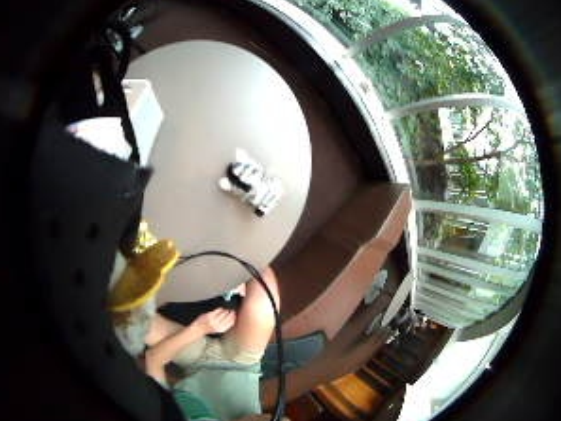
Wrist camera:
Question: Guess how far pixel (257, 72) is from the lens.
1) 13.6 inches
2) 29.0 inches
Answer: 1)

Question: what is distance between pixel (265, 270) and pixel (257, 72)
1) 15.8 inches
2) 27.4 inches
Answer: 2)

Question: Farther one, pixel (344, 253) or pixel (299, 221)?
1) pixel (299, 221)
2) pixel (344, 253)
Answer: 1)

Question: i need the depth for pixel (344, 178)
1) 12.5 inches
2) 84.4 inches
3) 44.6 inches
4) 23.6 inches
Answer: 3)

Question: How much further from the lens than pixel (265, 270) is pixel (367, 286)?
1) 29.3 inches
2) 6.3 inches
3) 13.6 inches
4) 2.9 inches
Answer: 3)

